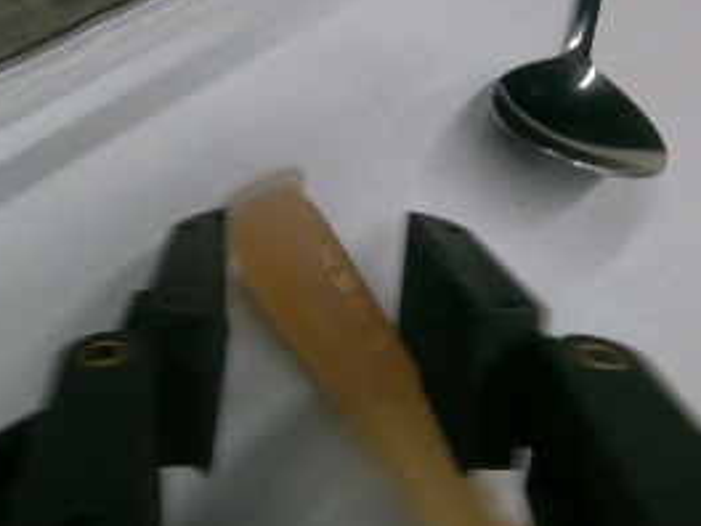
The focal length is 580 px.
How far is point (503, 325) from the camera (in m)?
0.069
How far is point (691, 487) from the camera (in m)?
0.048
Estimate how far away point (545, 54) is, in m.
0.144
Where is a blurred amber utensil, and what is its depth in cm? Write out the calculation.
Position in the image: (341, 314)
Opposite edges: (330, 401), (406, 352)
Span in the image = √((406 − 330)² + (401 − 352)²) = 90 px
Physical span ≈ 1.4 cm
Distance = focal length × physical span ÷ span in the image = 580 × 1.4 ÷ 90 = 9.0 cm
